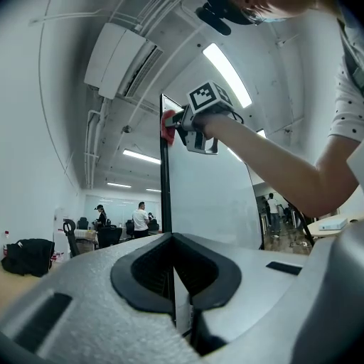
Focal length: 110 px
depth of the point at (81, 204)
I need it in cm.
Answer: 360.4 cm
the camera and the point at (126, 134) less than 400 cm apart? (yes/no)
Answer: yes
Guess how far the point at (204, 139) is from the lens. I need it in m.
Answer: 0.251 m
